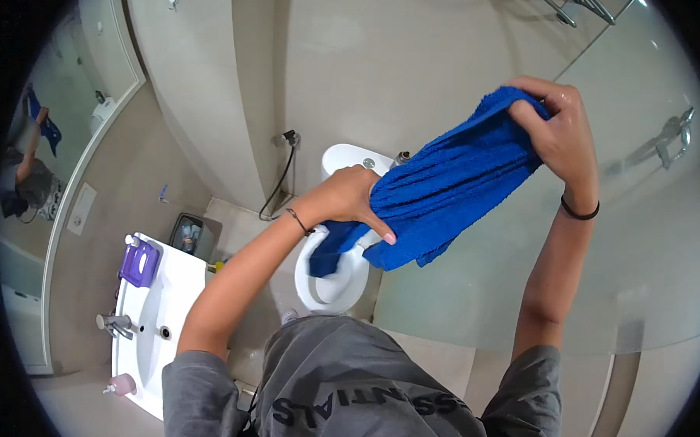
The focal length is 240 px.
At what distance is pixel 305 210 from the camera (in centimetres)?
30.8

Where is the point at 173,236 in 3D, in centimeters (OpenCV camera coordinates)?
(-102.4, 8.9, 109.7)

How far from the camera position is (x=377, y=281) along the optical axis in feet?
5.130

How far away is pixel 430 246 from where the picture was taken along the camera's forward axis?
0.310 m

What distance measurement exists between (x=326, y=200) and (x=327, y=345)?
231mm

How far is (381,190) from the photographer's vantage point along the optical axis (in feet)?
1.063

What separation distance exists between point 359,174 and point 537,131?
0.781ft

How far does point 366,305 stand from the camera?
1.532 metres

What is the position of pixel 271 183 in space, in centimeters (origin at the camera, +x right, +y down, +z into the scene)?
(-47.2, -21.0, 137.5)

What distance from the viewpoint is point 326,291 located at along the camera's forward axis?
119.7 cm

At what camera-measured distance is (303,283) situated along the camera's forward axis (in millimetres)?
1098

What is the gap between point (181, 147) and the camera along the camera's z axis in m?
0.951

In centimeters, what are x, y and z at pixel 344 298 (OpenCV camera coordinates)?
(-3.1, 40.5, 115.7)

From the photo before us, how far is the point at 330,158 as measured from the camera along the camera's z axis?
3.023 feet
